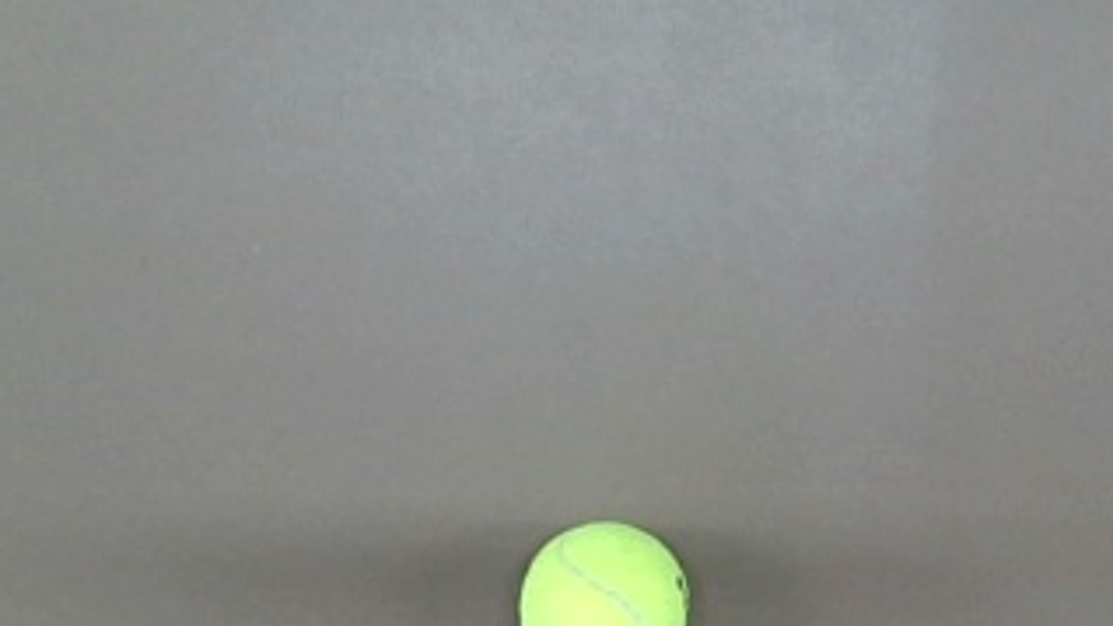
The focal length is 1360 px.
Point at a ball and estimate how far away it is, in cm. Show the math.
Position in the image: (600, 606)
Endpoints: (519, 608), (691, 608)
Span in pixels = 691 − 519 = 172 px
Actual span ≈ 6.3 cm
Depth = focal length × actual span ÷ span in pixels = 1360 × 6.3 ÷ 172 = 49.8 cm
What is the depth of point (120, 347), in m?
0.550
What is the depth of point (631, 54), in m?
0.531
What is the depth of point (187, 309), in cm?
54.7
